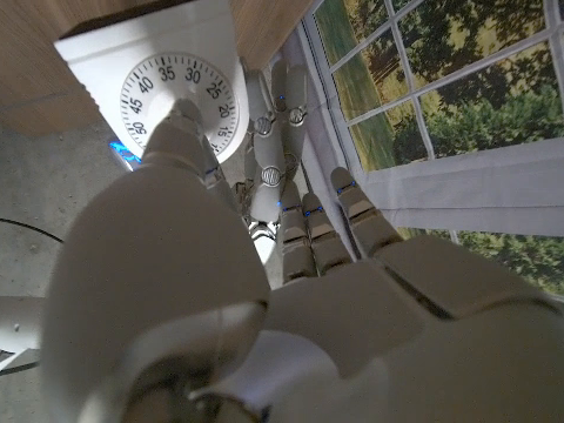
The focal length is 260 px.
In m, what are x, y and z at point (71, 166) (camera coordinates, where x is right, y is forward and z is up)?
(-0.696, 0.835, 0.136)

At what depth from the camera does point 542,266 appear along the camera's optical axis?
469 millimetres

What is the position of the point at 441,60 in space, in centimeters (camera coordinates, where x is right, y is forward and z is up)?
(26.4, 45.8, 23.1)

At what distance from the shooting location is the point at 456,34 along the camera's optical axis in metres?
0.426

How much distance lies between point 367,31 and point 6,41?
1.980ft

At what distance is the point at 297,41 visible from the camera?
2.355ft

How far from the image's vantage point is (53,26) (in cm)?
37.1

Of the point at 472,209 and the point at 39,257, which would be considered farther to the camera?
the point at 39,257

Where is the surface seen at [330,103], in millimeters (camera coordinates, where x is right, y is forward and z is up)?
(127, 707, 260)

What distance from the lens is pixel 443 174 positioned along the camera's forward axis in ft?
1.772

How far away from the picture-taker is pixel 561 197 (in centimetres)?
41.1

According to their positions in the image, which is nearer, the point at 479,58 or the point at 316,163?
the point at 479,58

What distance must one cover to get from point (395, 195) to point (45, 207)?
1057mm

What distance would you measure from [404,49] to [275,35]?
34.0cm

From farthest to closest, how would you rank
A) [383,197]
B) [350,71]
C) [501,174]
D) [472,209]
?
[383,197]
[350,71]
[472,209]
[501,174]

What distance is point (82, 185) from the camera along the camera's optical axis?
85.2cm

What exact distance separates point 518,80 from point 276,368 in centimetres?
51.4

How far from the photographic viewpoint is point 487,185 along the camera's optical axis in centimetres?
48.5

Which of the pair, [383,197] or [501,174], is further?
[383,197]

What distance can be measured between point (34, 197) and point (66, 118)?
13.44 inches

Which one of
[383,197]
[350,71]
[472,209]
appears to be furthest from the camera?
[383,197]

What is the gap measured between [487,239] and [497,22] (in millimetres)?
336

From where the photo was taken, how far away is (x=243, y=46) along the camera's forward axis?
675 mm
